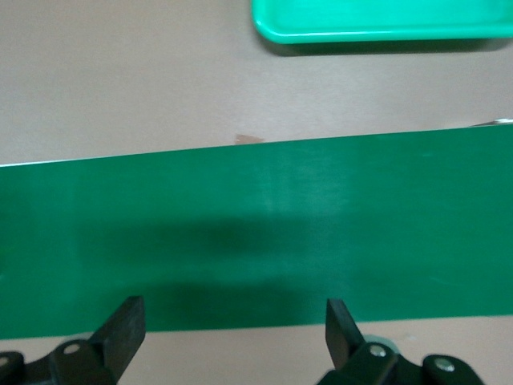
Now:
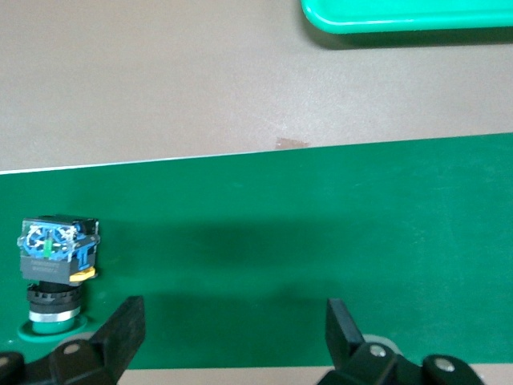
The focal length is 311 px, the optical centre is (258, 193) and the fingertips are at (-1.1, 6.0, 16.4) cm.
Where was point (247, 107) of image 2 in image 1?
[209, 107]
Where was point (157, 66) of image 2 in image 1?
[128, 70]
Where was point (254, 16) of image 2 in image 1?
[213, 26]
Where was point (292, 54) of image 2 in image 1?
[247, 61]
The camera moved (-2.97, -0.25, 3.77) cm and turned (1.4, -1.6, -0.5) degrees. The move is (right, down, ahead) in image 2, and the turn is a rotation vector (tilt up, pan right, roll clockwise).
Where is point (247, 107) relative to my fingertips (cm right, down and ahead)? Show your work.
Same point in image 1: (209, 107)
Lens distortion: small
Without the rotation = (209, 107) rotated by (-1.4, 1.6, 0.5) degrees = (219, 115)
Parallax in x = 219 - 247 = -28 px
Pixels from centre = 219 - 258 = -39 px
Depth = (focal length · move right - pixels from centre · move ahead) / parallax = (311 · (-2.97) - (-39) · 3.77) / (-28) = (-923.67 - (-147.03)) / (-28) = -776.64 / (-28) = 27.7 cm
Right of the camera = (x - centre x) · depth / focal length = (247 - 258) · 27.7 / 311 = -1.0 cm
Down from the camera = (y - centre y) · depth / focal length = (107 - 193) · 27.7 / 311 = -7.7 cm
Offset = (right, down, depth) - fingertips = (-1.0, -7.7, 27.7) - (-1.1, 6.0, 16.4) = (0.1, -13.7, 11.3) cm
Between the fingers? no
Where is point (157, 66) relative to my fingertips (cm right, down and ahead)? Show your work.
Same point in image 1: (128, 70)
Lens distortion: small
Without the rotation = (128, 70) rotated by (-1.4, 1.6, 0.5) degrees = (140, 79)
Parallax in x = 140 - 157 = -17 px
Pixels from centre = 140 - 258 = -118 px
Depth = (focal length · move right - pixels from centre · move ahead) / parallax = (311 · (-2.97) - (-118) · 3.77) / (-17) = (-923.67 - (-444.86)) / (-17) = -478.81 / (-17) = 28.2 cm
Right of the camera ≈ -9.2 cm
Down from the camera ≈ -11.7 cm
Offset = (right, down, depth) - fingertips = (-9.2, -11.7, 28.2) - (-1.1, 6.0, 16.4) = (-8.1, -17.7, 11.8) cm
Between the fingers? no
